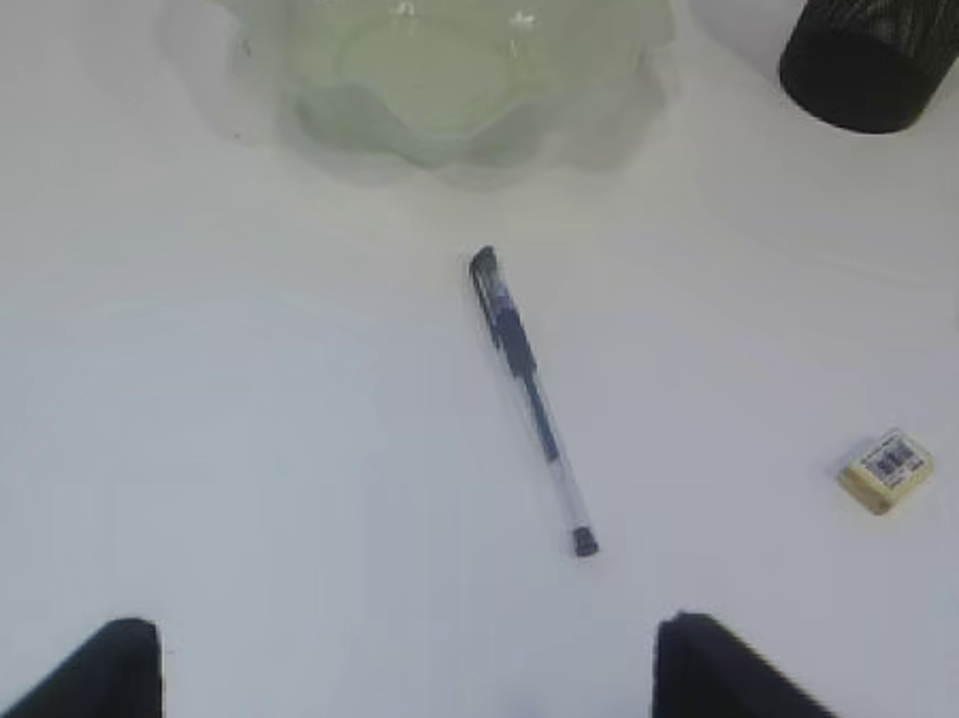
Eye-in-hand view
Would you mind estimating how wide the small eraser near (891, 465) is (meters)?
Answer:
It measures about 0.023 meters.
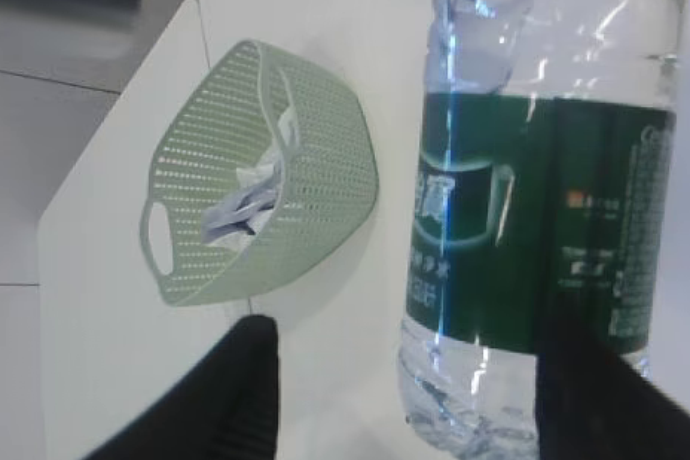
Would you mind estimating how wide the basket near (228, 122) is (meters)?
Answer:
It measures about 0.226 meters.
